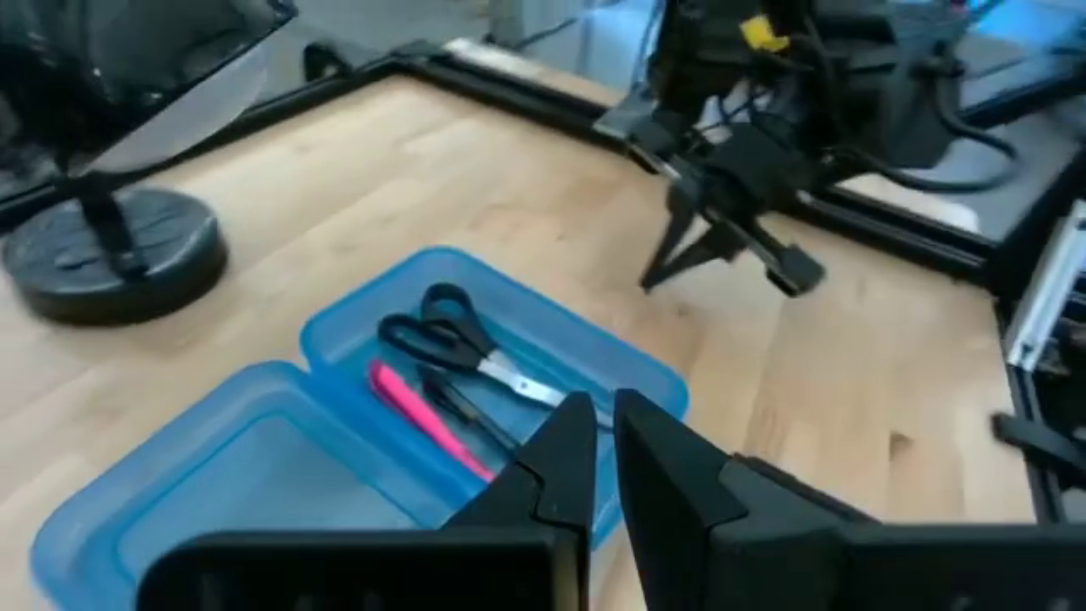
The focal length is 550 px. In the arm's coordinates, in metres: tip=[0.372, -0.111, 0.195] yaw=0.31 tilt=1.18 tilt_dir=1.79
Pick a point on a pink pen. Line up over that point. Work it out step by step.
Pink pen: pixel (428, 416)
Where the gripper would land: below the image
Offset right in the image ≈ -0.044 m
Offset up in the image ≈ 0.136 m
Image right, in the arm's axes = (cos(yaw), sin(yaw)) = (cos(0.31), sin(0.31)) = (0.952, 0.305)
Image up, in the arm's axes = (-sin(yaw), cos(yaw)) = (-0.305, 0.952)
Move = offset right × image right + offset up × image up = -0.044 × (0.952, 0.305) + 0.136 × (-0.305, 0.952) = (-0.083, 0.116) m
Target = tip + move = (0.372, -0.111) + (-0.083, 0.116) = (0.289, 0.005) m
Distance to move = √((-0.083)² + 0.116²) = 0.143 m
Lined up to begin with (within 0.02 m)? 0.143 ≥ 0.02, so no
